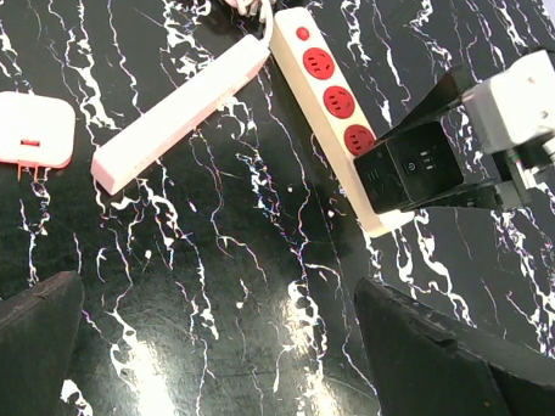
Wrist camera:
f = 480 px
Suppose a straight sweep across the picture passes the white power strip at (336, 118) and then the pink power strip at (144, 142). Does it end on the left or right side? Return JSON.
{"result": "left"}

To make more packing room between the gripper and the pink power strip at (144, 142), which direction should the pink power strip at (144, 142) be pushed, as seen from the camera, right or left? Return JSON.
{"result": "left"}

